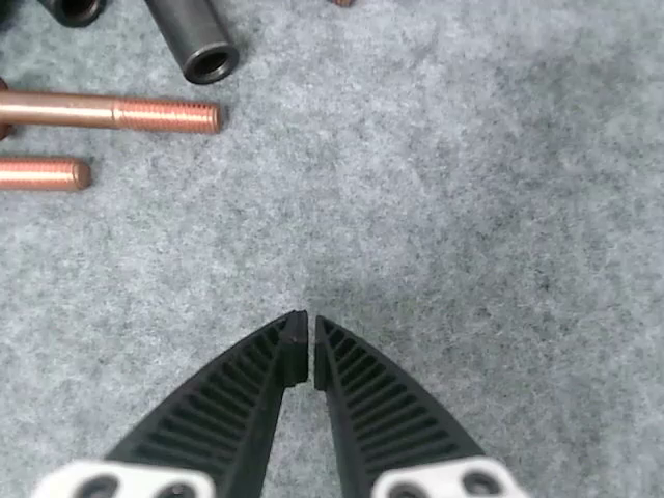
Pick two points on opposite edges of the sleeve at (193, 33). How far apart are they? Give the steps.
Actual size: about 1.8 cm
Edge pixels: (168, 47), (222, 19)
Size in the image = sqrt((222 - 168)^2 + (47 - 19)^2) = 61 px
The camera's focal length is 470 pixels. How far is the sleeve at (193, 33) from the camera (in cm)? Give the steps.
Distance from the camera = focal length * actual size / size in the image = 470 * 1.8 / 61 = 13.9 cm
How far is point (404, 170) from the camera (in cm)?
14.4
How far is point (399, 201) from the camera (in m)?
0.143
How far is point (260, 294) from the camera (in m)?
0.140
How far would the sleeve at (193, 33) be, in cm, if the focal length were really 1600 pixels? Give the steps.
Distance from the camera = focal length * actual size / size in the image = 1600 * 1.8 / 61 = 47.2 cm
